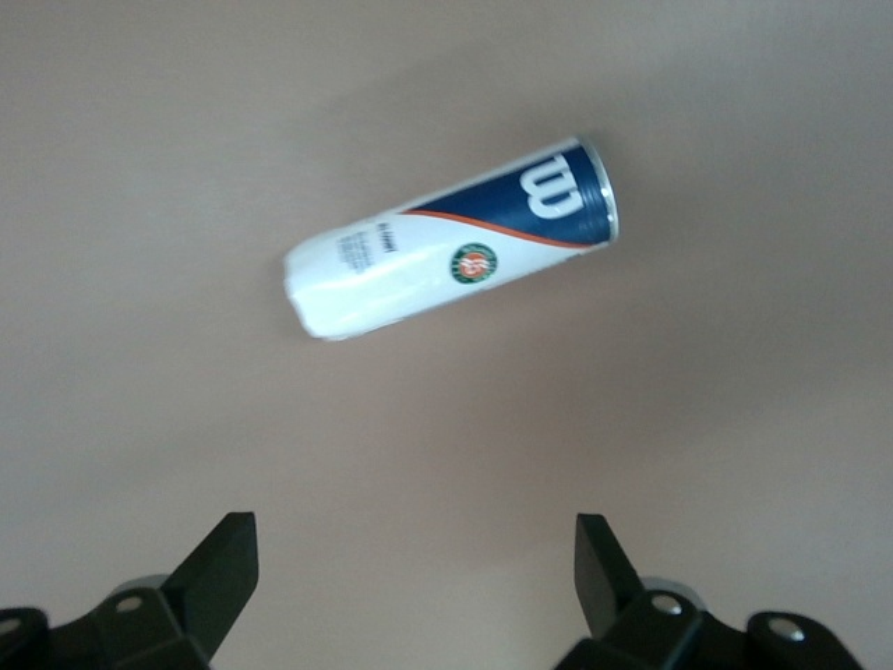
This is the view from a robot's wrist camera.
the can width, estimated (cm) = 6.7
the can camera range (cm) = 33.1
